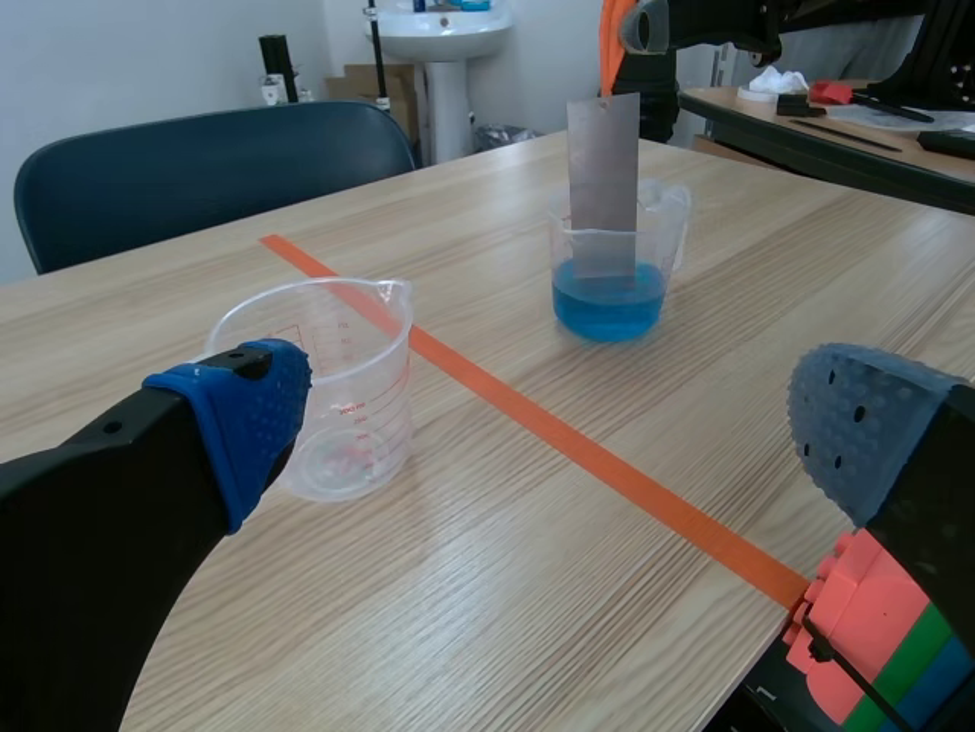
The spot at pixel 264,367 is 17 cm above the table.
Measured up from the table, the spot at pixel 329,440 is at 5 cm.
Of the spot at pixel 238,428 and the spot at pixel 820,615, the spot at pixel 238,428 is higher.
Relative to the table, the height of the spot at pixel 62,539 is 18 cm.
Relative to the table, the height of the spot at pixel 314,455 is 4 cm.
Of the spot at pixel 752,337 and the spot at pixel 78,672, the spot at pixel 752,337 is lower.
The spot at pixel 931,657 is 3 cm above the table.
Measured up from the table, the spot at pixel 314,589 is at 0 cm.
